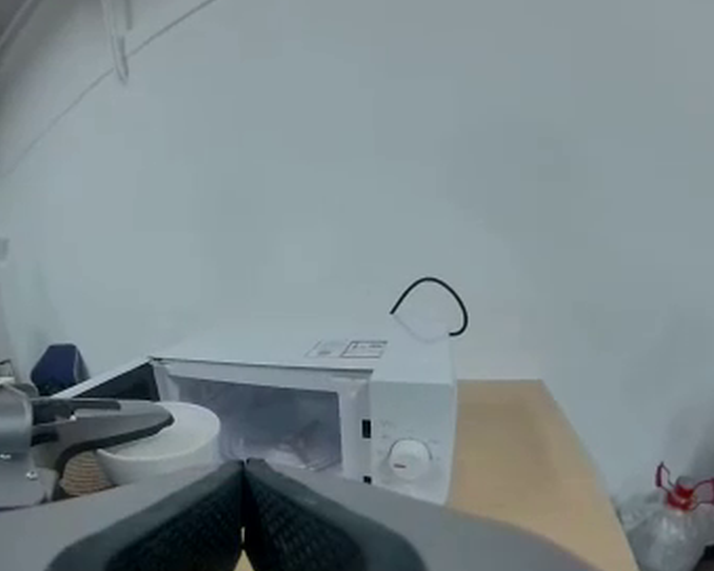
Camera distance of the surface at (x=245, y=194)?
approx. 890 mm

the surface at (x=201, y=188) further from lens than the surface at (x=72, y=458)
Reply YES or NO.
YES

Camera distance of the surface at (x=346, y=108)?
approx. 805 mm

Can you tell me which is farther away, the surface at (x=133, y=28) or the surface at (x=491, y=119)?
the surface at (x=133, y=28)

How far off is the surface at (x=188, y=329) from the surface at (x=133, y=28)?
approx. 1284 mm

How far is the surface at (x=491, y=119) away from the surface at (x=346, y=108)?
approx. 360 mm

